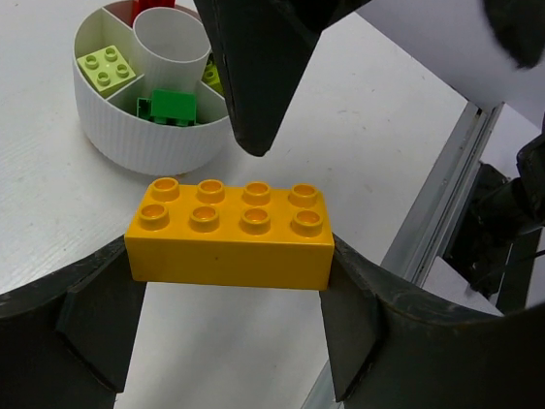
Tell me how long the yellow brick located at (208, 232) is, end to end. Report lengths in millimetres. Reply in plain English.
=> The overall length of the yellow brick located at (208, 232) works out to 62 millimetres.
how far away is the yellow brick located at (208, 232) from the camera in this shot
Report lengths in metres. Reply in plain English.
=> The distance between the lens and the yellow brick located at (208, 232) is 0.117 metres.
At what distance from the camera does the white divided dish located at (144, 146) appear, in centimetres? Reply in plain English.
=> In camera coordinates, the white divided dish located at (144, 146) has a depth of 30.3 centimetres.
